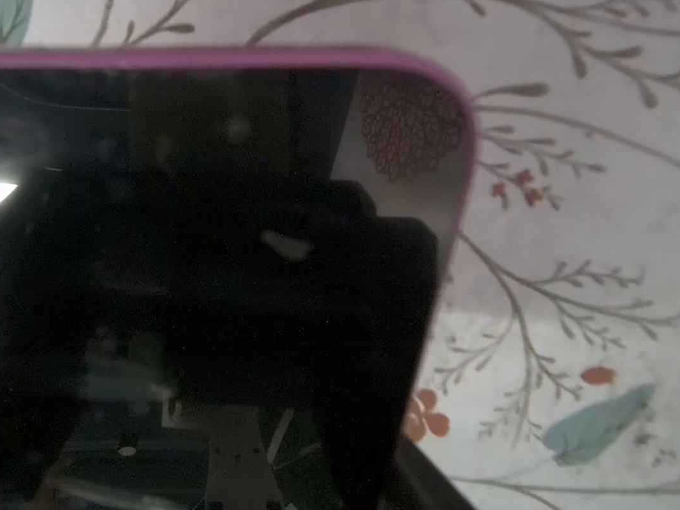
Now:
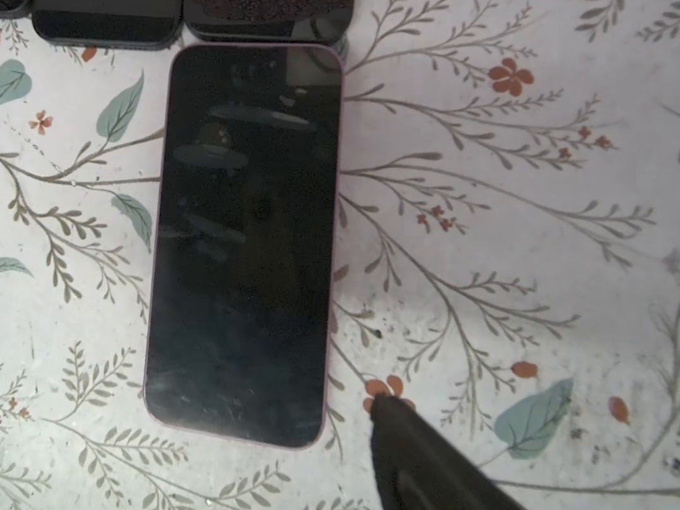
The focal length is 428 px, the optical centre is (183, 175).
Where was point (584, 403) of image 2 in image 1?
[663, 407]
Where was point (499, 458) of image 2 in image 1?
[542, 466]
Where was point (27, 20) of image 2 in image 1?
out of view
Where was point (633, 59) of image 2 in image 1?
out of view
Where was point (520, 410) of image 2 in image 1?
[580, 419]
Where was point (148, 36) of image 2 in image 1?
out of view
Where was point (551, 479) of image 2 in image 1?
[598, 483]
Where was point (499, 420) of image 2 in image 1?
[551, 430]
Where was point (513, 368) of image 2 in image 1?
[583, 375]
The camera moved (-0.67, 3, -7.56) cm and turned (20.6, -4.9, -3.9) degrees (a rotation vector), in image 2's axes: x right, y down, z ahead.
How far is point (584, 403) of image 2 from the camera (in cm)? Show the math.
Same point in image 1: (663, 407)
Lens distortion: small, but non-square pixels can throw off triangulation
Depth ≈ 15.3 cm
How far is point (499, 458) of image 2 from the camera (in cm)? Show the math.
Same point in image 1: (542, 466)
Lens distortion: small, but non-square pixels can throw off triangulation
Depth ≈ 15.6 cm
